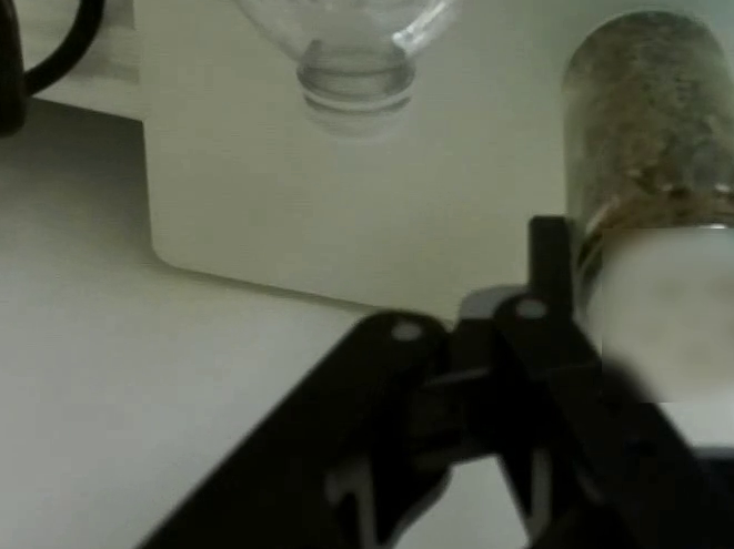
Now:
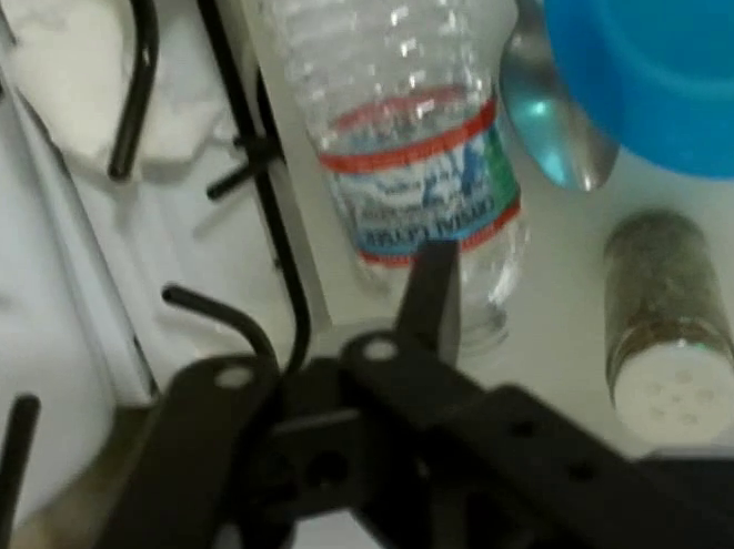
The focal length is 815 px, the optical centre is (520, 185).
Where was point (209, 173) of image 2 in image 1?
out of view
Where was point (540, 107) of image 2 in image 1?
out of view
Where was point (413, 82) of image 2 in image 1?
out of view
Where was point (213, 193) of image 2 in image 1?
out of view
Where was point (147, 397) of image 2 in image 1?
out of view
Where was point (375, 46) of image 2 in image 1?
out of view
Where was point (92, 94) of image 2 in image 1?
out of view
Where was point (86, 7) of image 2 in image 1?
out of view
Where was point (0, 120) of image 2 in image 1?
out of view
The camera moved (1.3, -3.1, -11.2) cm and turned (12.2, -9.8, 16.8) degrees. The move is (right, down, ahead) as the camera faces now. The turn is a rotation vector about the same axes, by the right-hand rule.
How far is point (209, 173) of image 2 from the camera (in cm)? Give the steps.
Match in image 1: out of view, so can't triangulate
Depth ≈ 35.6 cm
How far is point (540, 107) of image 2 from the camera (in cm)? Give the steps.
Match in image 1: out of view, so can't triangulate
Depth ≈ 28.4 cm
